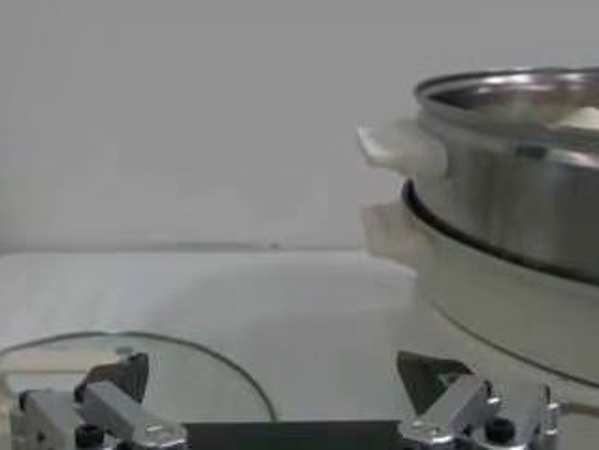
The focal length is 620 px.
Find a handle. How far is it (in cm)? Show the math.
Pixel: (402, 149)
Endpoints: (360, 147), (443, 147)
Size in the image = 443 - 360 = 83 px
True size ~ 4.8 cm
Depth = focal length * true size / size in the image = 620 * 4.8 / 83 = 35.9 cm
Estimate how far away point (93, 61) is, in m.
0.667
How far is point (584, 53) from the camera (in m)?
0.648
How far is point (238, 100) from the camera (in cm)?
67.5
